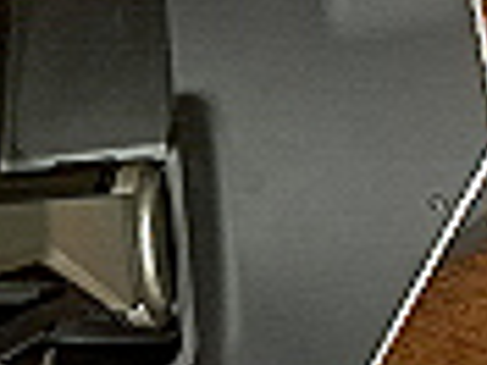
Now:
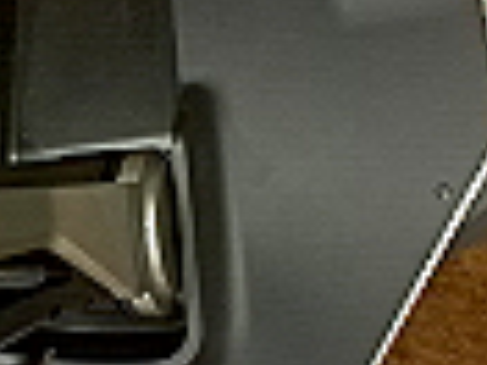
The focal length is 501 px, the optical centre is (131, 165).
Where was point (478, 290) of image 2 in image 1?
hidden
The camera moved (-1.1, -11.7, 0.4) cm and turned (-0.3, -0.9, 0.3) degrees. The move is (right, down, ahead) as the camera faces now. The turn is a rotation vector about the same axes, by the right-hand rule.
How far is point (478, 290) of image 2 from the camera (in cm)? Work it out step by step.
In image 1: hidden, so can't triangulate
Depth ~ 59.2 cm
